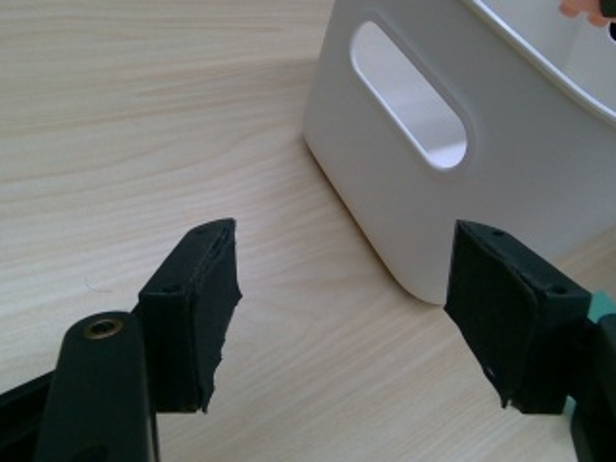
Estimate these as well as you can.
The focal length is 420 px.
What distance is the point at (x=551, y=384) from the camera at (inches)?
About 3 in
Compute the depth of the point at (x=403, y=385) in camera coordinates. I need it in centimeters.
About 22 cm
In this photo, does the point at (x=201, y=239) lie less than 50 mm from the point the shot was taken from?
No
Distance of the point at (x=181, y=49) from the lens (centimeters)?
About 32 cm
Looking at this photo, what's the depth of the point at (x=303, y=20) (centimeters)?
About 39 cm
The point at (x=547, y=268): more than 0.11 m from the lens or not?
No
